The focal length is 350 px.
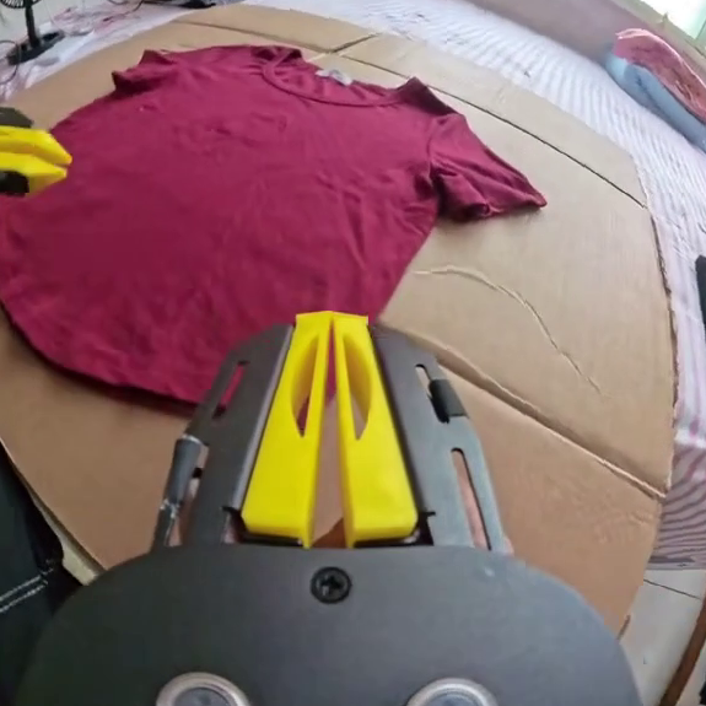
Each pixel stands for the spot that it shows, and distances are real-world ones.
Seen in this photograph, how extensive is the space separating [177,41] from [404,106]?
64.9 cm

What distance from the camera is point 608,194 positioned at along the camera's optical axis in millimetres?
547

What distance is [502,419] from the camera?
314mm

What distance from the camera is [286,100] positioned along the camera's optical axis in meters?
0.473

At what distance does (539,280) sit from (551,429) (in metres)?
0.188

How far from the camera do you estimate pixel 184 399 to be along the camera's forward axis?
0.272 metres

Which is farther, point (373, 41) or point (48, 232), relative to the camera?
point (373, 41)

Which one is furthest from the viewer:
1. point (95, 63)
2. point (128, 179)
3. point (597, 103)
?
point (597, 103)

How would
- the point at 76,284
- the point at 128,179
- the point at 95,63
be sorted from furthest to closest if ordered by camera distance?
the point at 95,63 > the point at 128,179 > the point at 76,284

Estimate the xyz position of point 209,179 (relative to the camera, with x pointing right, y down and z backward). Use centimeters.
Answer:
(-17.7, -21.3, -37.0)

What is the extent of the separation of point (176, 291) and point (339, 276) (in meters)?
0.164

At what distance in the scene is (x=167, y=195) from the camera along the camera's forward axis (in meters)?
0.351

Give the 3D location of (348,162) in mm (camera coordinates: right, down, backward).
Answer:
(-4, -255, -421)

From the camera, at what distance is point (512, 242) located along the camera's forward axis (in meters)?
0.417

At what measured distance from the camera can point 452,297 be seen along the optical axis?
362mm

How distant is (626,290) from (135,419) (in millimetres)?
647

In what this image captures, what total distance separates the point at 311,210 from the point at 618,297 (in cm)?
44.7

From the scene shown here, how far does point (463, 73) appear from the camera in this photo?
679 mm

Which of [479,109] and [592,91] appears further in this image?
[592,91]

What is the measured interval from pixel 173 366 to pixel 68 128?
510 mm

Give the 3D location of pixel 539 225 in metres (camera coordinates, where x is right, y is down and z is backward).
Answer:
(0.279, -0.181, -0.447)

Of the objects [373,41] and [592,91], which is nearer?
[373,41]

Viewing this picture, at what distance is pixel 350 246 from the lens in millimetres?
357
